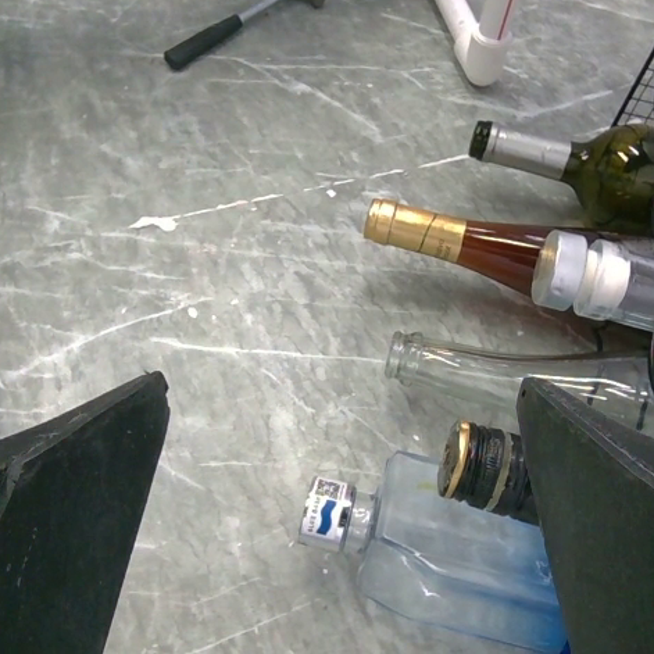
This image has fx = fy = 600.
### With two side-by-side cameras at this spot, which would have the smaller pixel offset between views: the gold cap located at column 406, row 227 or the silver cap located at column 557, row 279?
the gold cap

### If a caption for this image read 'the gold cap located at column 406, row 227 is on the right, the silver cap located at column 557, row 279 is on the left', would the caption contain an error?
yes

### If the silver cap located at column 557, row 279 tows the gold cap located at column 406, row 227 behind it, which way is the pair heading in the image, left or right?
right

